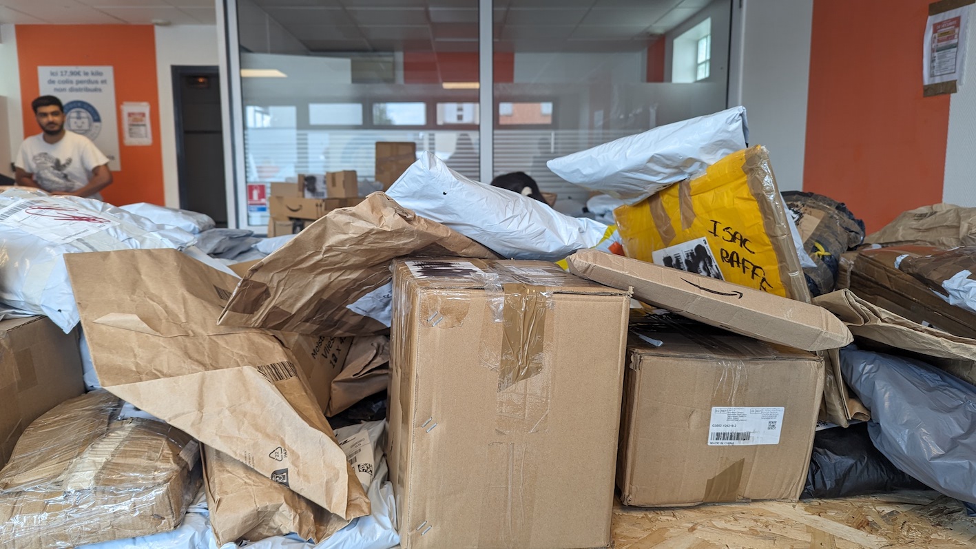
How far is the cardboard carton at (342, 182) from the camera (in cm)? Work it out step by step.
Endpoints: (325, 183), (358, 183)
Actual span ≈ 17.7 cm
Apparent span = 358 − 325 = 33 px
Focal length ≈ 610 px
Depth = focal length × actual span / apparent span = 610 × 17.7 / 33 = 327.2 cm
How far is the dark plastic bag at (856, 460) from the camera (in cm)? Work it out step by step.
Endpoints: (801, 498), (927, 486)
Actual span ≈ 23.4 cm
Apparent span = √((927 − 801)² + (498 − 486)²) = 127 px
Depth = focal length × actual span / apparent span = 610 × 23.4 / 127 = 112.4 cm
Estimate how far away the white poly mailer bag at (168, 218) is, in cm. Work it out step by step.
Endpoints: (121, 206), (213, 227)
Actual span ≈ 24.7 cm
Apparent span = √((213 − 121)² + (227 − 206)²) = 94 px
Depth = focal length × actual span / apparent span = 610 × 24.7 / 94 = 160.3 cm
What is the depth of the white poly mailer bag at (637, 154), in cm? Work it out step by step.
Endpoints: (548, 169), (745, 108)
Actual span ≈ 40.9 cm
Apparent span = √((745 − 548)² + (169 − 108)²) = 206 px
Depth = focal length × actual span / apparent span = 610 × 40.9 / 206 = 121.1 cm
